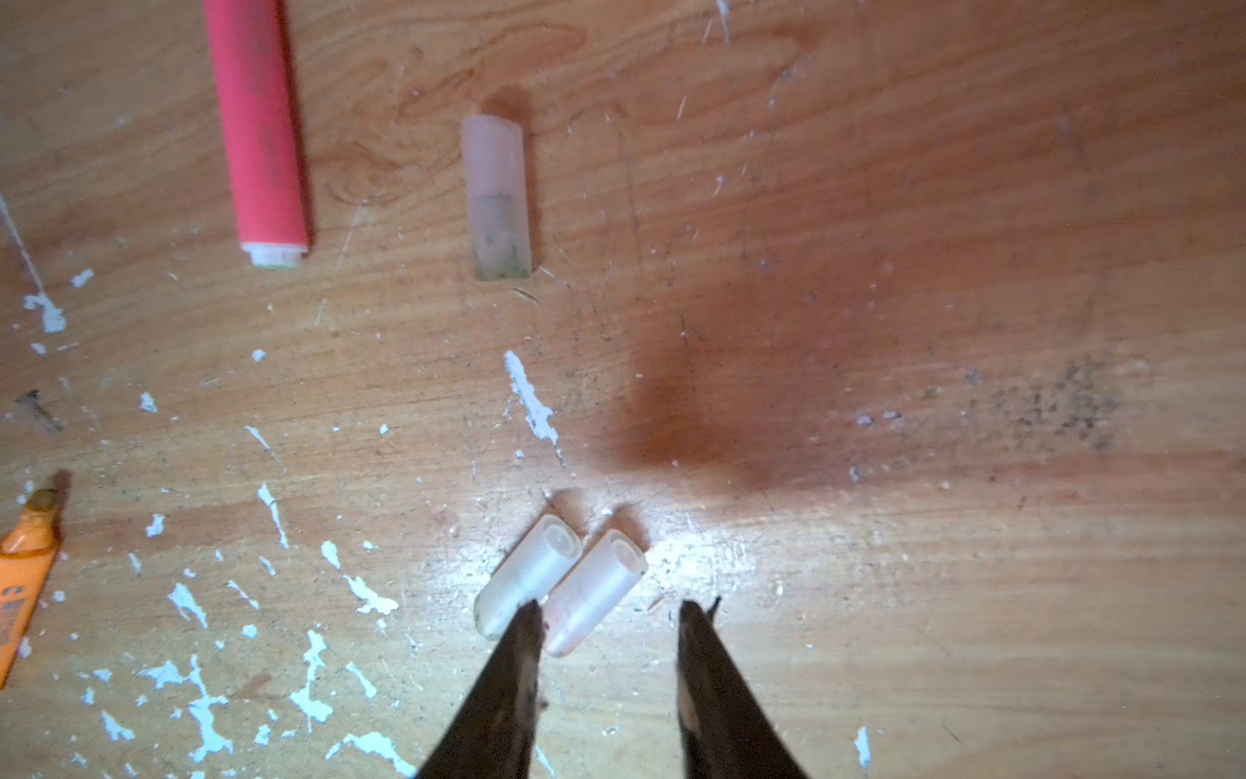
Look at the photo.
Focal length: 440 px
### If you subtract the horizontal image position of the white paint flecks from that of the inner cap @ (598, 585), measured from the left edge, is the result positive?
yes

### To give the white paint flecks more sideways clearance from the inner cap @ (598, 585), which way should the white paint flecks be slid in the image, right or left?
left

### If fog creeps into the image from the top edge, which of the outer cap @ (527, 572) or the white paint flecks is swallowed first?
the outer cap

